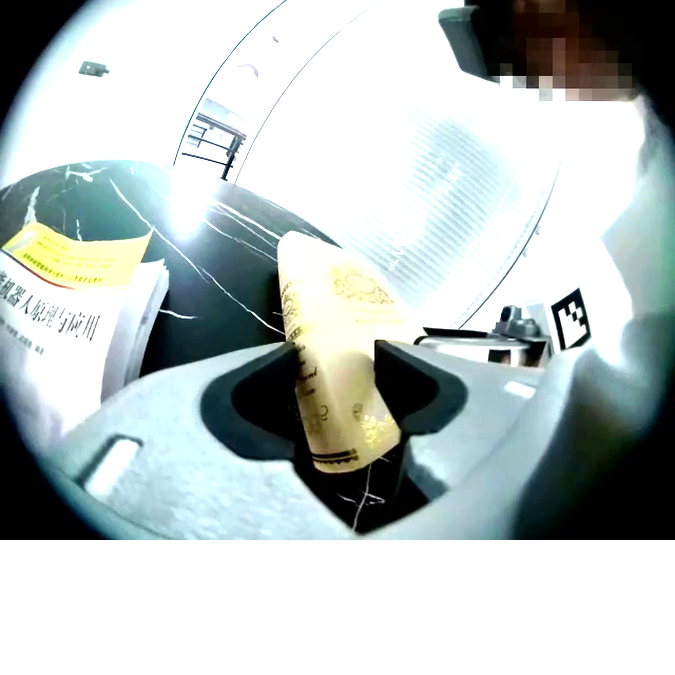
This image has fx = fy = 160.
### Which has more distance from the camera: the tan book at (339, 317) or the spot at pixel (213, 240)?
spot at pixel (213, 240)

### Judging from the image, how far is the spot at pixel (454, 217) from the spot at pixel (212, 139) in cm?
218.6

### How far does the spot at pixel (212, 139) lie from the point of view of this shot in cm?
113.8

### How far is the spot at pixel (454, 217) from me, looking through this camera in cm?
42.7

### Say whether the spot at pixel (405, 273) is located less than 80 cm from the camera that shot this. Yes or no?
Yes.

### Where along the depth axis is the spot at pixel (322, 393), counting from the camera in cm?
7.4

